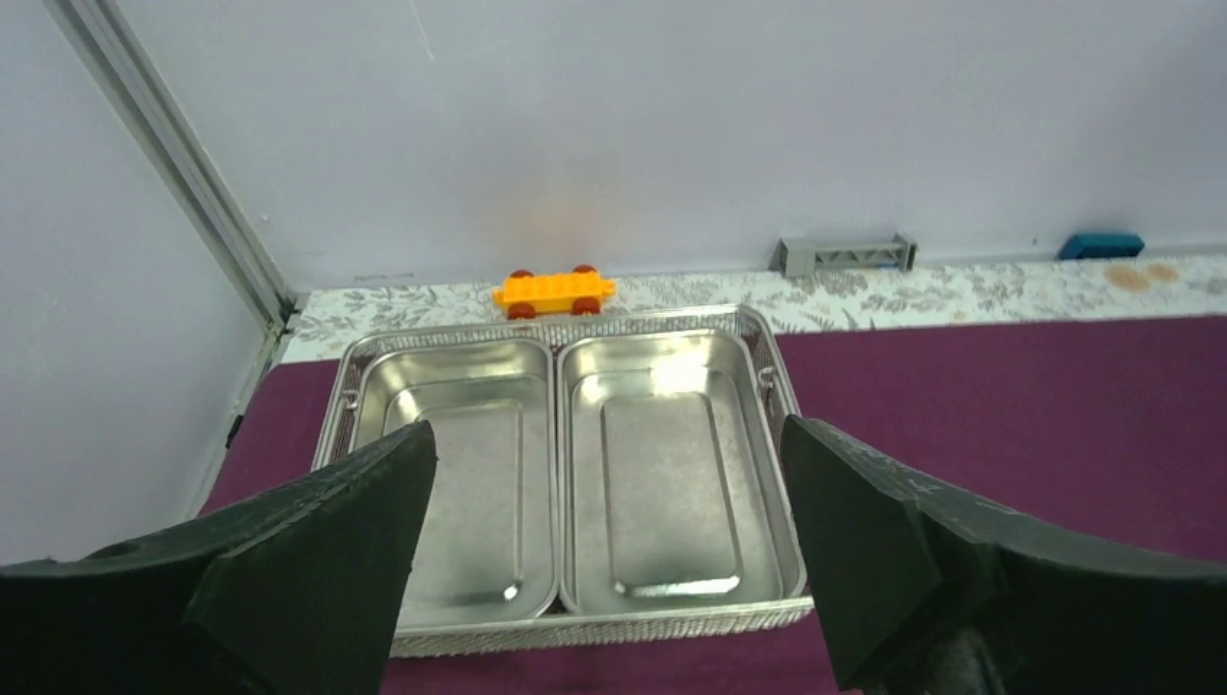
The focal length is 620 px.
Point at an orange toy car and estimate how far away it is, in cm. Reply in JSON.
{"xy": [550, 290], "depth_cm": 60.9}
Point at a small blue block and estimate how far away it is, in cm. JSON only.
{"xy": [1101, 245], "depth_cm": 65.1}
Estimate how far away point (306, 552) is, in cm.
9.0
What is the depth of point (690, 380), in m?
0.550
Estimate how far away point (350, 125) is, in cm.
53.4
